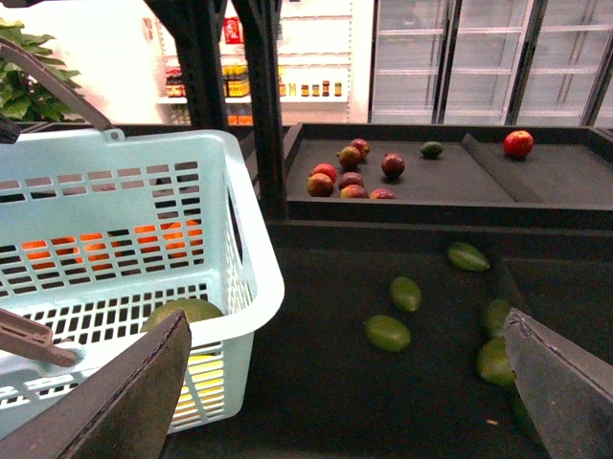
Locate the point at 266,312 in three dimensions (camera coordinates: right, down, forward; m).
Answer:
(-0.023, 0.045, 0.222)

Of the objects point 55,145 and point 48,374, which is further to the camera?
point 55,145

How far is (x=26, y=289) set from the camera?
461 mm

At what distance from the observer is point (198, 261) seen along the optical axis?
501 millimetres

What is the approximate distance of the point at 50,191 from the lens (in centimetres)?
41.4

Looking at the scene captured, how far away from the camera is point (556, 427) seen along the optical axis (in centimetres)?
8.0

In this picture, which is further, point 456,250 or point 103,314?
point 456,250

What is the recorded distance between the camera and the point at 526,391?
0.300 feet

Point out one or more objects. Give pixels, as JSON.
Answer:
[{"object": "light turquoise slotted plastic basket", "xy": [239, 277]}]

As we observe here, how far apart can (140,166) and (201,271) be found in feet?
0.515

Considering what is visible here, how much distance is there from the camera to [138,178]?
0.419 meters

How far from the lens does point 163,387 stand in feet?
0.277

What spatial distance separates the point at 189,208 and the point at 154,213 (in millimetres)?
40

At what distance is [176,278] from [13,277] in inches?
7.18

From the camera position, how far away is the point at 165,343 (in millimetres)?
84

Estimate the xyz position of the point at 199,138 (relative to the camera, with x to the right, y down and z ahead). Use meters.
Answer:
(-0.119, -0.107, 0.424)

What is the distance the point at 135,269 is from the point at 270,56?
38.3 centimetres

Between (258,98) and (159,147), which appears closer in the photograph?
(159,147)
